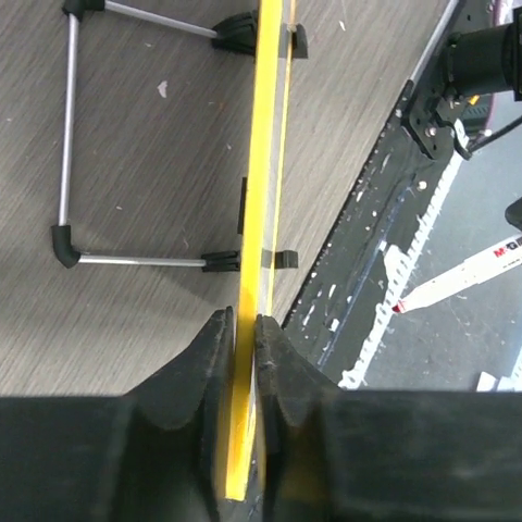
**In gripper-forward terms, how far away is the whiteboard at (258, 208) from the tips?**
18 millimetres

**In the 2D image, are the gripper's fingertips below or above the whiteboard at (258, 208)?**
Below

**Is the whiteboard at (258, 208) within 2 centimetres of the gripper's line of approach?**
No

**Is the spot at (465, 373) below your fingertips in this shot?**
Yes

